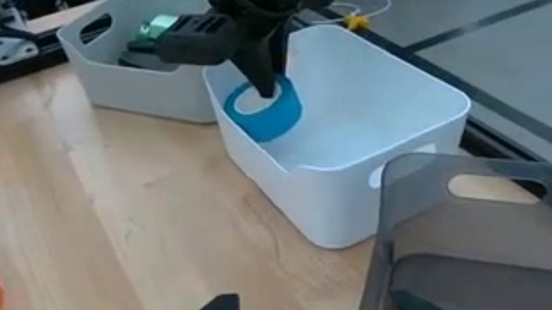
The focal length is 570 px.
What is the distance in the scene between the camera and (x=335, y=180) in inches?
14.63

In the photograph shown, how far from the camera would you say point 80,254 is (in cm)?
43.9

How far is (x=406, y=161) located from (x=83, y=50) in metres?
0.413

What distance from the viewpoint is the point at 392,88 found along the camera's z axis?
49.5cm

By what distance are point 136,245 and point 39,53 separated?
1.269 ft

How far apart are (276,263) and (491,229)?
15.0 centimetres

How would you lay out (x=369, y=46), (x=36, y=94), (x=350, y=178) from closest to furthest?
(x=350, y=178) < (x=369, y=46) < (x=36, y=94)

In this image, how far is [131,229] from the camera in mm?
457

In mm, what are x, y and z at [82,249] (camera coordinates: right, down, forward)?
(-156, 76, 445)

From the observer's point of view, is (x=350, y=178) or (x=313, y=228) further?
(x=313, y=228)

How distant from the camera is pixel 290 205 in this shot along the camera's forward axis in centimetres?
42.9

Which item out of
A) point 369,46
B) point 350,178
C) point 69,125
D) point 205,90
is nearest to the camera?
point 350,178

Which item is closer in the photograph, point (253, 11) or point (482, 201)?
point (482, 201)

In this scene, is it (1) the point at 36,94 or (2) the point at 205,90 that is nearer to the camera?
(2) the point at 205,90

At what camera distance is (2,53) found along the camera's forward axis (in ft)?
2.340

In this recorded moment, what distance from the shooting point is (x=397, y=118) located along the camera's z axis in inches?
19.69

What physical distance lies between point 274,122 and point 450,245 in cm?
17.9

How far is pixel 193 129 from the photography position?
1.881 feet

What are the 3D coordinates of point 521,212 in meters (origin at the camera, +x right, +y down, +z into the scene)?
(0.157, 0.038, 0.370)

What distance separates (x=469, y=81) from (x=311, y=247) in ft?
6.991

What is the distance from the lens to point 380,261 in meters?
0.358

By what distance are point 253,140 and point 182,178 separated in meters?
0.074

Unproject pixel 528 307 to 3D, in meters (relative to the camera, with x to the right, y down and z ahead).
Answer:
(0.160, 0.097, 0.359)
